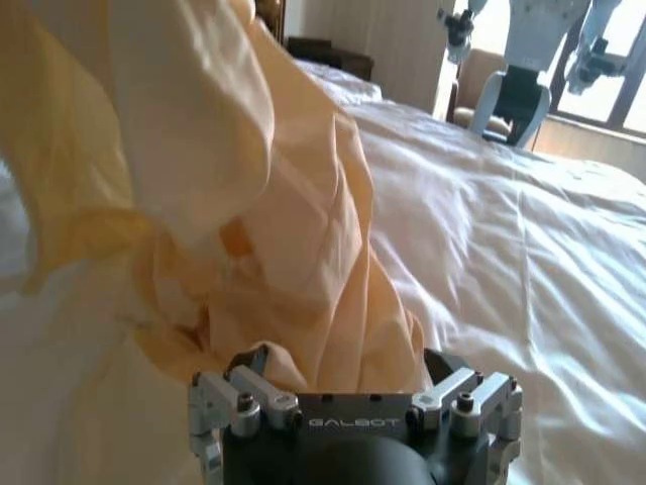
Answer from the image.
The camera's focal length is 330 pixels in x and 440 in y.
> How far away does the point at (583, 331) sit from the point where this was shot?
Depth: 0.393 m.
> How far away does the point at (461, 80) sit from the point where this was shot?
Depth: 3.275 m.
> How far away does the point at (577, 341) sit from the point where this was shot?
Depth: 0.379 m.
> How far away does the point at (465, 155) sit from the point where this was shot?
Depth: 0.984 m.
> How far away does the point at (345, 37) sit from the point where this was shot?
Depth: 3.256 m.
